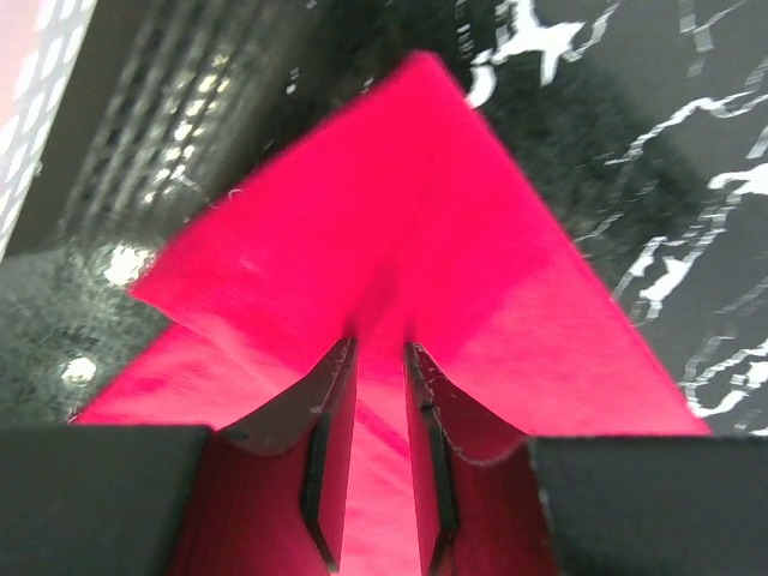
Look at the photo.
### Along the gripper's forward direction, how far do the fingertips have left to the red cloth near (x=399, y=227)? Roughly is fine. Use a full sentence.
Projected onto the approach axis, the distance from the fingertips to the red cloth near (x=399, y=227) comes to 2 cm.

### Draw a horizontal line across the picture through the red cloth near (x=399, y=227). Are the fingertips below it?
Yes.

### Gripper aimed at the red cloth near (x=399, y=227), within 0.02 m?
No.

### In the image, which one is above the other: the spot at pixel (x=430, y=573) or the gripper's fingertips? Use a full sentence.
The gripper's fingertips appear above the spot at pixel (x=430, y=573) in the image.

